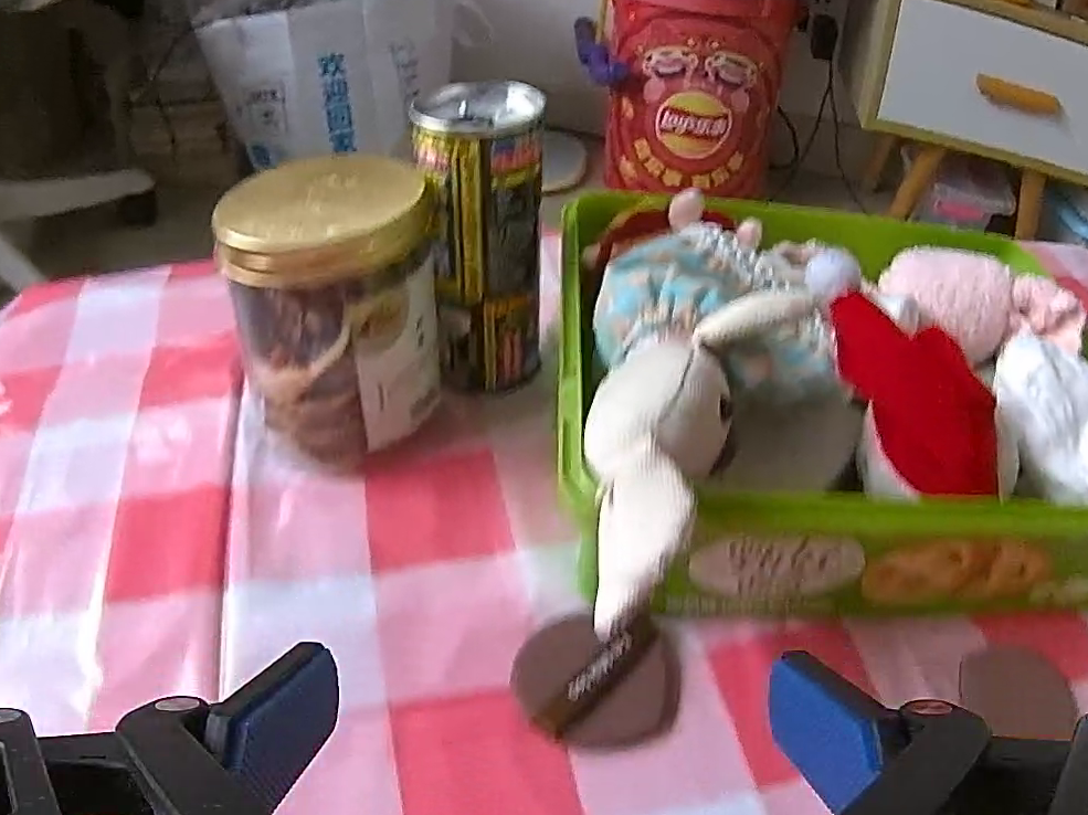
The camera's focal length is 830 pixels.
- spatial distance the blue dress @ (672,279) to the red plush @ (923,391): 9.4 centimetres.
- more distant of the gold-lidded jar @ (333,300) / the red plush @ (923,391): The gold-lidded jar.
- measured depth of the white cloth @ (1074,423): 26.8 centimetres.
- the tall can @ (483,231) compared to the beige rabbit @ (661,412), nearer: The beige rabbit.
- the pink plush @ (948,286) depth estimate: 32.9 centimetres.
